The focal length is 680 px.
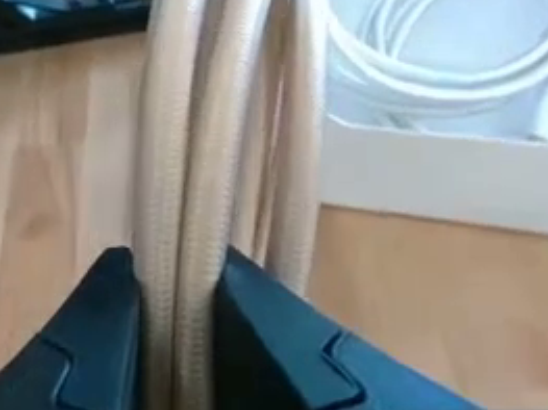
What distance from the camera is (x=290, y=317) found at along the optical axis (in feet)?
0.279

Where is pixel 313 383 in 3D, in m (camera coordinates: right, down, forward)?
(0.003, 0.018, 0.070)

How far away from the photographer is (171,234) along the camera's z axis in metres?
0.090

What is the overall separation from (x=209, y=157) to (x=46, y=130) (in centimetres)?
33.9

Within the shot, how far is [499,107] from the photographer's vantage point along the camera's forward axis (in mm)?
315

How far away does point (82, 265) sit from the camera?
1.073 ft

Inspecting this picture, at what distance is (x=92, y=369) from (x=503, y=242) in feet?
0.945

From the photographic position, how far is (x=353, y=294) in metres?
0.313

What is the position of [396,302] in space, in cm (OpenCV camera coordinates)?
(5.0, 4.1, 30.9)

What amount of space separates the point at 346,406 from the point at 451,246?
0.272 m

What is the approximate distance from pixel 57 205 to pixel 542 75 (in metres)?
0.238

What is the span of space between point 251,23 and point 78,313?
0.050 m

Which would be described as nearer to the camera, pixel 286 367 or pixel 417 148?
pixel 286 367

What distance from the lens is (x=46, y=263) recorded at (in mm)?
329

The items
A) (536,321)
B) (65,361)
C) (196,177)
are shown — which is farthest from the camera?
(536,321)

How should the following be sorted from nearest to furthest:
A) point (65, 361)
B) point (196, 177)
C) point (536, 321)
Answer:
point (65, 361)
point (196, 177)
point (536, 321)

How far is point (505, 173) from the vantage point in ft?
1.006

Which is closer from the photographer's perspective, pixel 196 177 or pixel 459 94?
pixel 196 177

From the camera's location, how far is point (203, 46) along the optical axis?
9.8 cm

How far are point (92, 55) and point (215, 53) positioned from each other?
15.25 inches

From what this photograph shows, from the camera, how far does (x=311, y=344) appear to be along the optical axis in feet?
0.257

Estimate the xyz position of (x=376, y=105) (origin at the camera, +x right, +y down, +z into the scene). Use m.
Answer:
(0.043, -0.045, 0.318)
